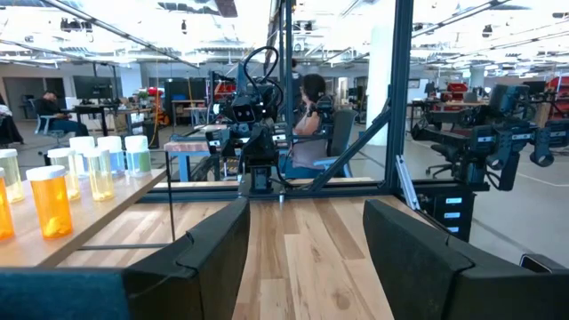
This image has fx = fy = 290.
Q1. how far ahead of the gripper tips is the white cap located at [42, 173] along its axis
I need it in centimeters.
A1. 12.9 cm in the pointing direction.

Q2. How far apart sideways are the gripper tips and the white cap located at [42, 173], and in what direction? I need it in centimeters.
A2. It's 22.0 cm to the left.

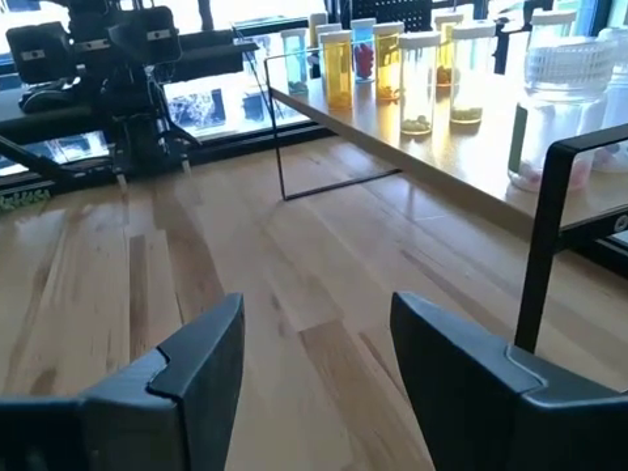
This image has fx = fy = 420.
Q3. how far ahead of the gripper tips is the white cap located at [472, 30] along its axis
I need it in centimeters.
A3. 19.9 cm in the pointing direction.

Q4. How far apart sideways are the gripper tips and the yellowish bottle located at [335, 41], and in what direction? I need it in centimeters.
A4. It's 3.0 cm to the right.

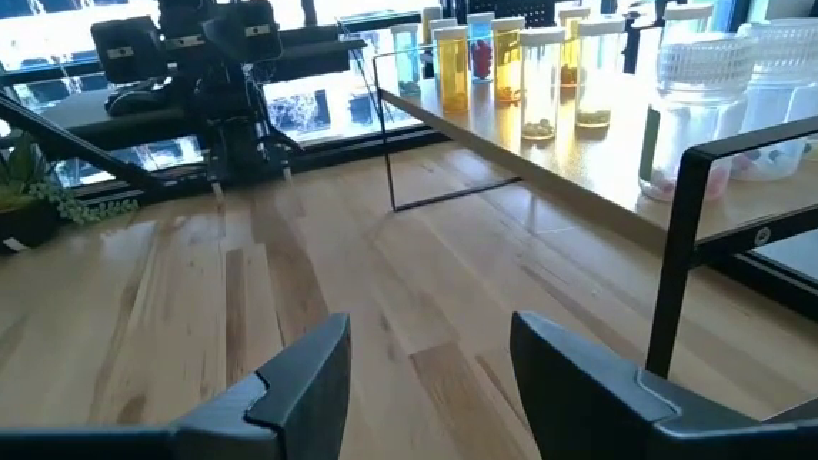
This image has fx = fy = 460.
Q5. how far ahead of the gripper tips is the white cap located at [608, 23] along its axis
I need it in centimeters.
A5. 19.9 cm in the pointing direction.

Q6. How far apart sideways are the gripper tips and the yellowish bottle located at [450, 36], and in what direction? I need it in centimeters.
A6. It's 3.0 cm to the right.

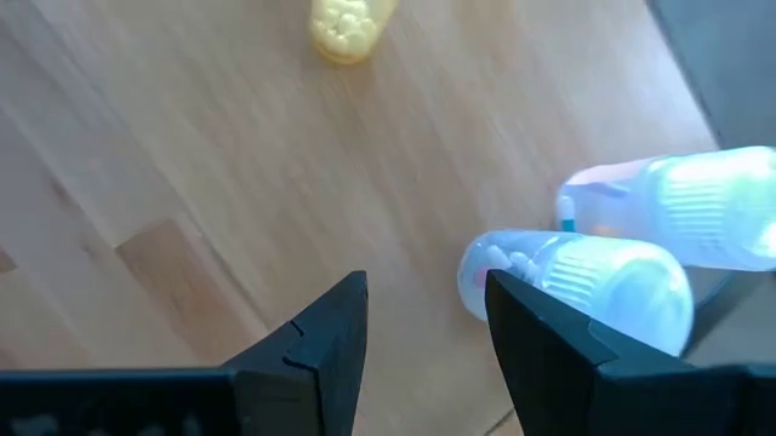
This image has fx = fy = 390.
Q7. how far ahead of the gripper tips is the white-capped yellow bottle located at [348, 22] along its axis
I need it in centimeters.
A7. 4.4 cm in the pointing direction.

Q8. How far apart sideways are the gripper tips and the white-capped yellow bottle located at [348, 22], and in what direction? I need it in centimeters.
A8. It's 2.6 cm to the left.

